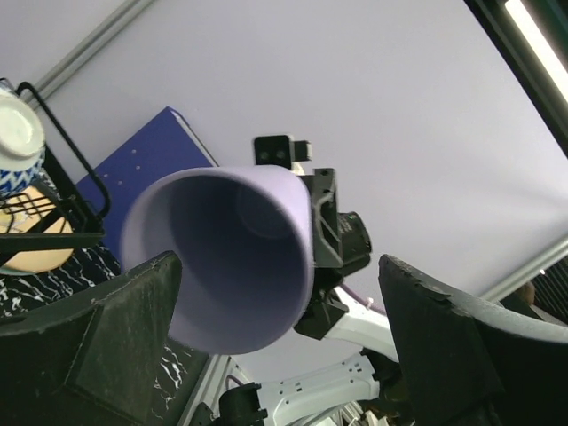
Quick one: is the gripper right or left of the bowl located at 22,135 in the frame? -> right
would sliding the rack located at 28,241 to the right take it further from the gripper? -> no
